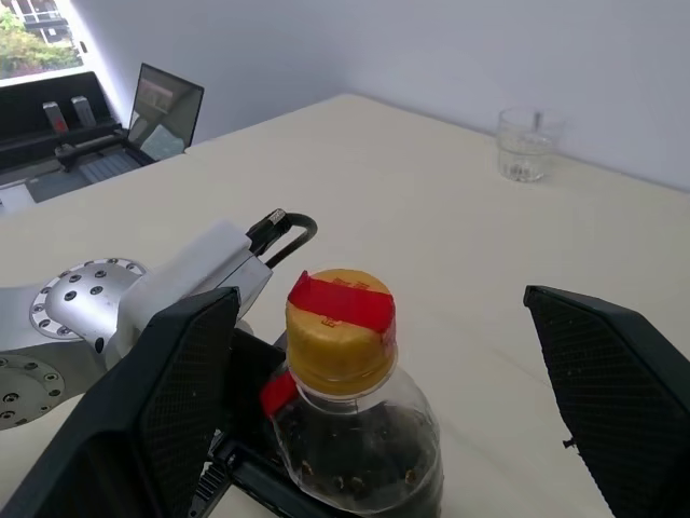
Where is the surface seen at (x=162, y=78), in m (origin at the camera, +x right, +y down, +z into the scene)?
(-0.417, -0.430, 1.001)

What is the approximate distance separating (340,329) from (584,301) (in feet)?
0.17

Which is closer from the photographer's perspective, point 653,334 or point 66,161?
point 653,334

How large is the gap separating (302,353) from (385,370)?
0.88 inches

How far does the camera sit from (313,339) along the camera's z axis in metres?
0.10

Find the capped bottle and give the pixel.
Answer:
(350, 426)

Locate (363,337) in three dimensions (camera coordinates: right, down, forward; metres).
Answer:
(0.006, 0.018, 0.100)

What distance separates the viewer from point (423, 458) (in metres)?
0.13

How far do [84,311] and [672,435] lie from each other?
0.23 m

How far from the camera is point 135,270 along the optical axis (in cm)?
23.4

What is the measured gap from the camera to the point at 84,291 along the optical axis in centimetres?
21.7

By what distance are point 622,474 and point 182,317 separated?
3.15 inches

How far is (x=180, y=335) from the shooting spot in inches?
2.82

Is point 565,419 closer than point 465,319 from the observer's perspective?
Yes

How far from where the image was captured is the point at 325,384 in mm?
107

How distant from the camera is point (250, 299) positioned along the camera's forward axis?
0.16m

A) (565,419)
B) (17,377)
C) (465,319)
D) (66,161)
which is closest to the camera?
(565,419)

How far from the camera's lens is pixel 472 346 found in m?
0.38
